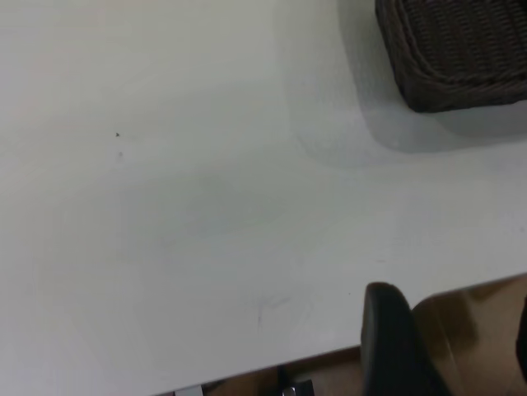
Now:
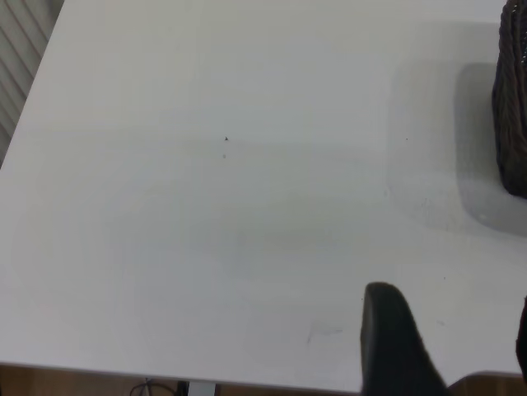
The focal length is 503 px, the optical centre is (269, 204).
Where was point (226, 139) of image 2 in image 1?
[116, 134]
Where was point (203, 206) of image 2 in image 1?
[114, 213]
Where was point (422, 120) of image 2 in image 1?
[313, 58]
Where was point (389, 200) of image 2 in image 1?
[302, 152]
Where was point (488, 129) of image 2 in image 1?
[380, 50]
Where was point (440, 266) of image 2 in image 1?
[366, 205]
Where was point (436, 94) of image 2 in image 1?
[321, 26]
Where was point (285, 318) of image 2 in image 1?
[230, 302]
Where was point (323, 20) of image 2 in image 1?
out of view
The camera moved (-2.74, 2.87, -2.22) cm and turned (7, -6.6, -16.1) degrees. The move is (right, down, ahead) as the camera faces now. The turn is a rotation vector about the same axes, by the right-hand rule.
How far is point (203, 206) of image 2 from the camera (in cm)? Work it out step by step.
In image 1: (114, 213)
Lens distortion: small
Corrected for the turn = (114, 213) rotated by (-7, 6.6, 16.1) degrees = (169, 238)
Disparity in x = 169 - 203 = -34 px
Pixels from centre = 169 - 269 = -100 px
Depth = (focal length · move right - pixels from centre · move ahead) / disparity = (503 · (-2.74) - (-100) · (-2.22)) / (-34) = (-1378.22 - 222) / (-34) = -1600.22 / (-34) = 47.1 cm
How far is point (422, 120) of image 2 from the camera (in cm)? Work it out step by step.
In image 1: (313, 58)
Lens distortion: small
Corrected for the turn = (313, 58) rotated by (-7, 6.6, 16.1) degrees = (400, 145)
Disparity in y = 145 - 120 = 25 px
Pixels from centre = 145 - 204 = -59 px
Depth = (focal length · move down - pixels from centre · move ahead) / disparity = (503 · 2.87 - (-59) · (-2.22)) / 25 = (1443.61 - 130.98) / 25 = 1312.63 / 25 = 52.5 cm
